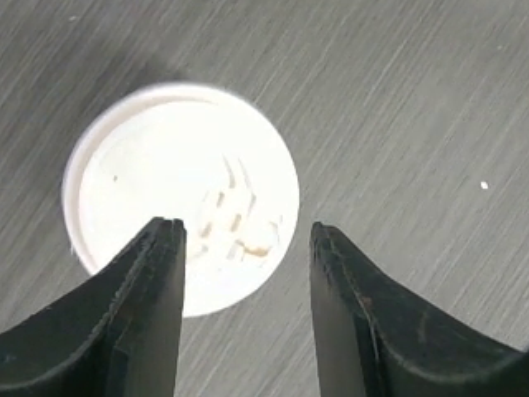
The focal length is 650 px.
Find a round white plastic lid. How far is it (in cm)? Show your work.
Pixel: (182, 149)
Edges: (77, 143), (288, 243)
Apparent size = √((288 − 77)² + (243 − 143)²) = 233 px
Physical size ≈ 8.7 cm
Distance = focal length × physical size / apparent size = 650 × 8.7 / 233 = 24.3 cm
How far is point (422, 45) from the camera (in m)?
0.372
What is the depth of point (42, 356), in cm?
7.3
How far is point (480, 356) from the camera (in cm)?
7.3
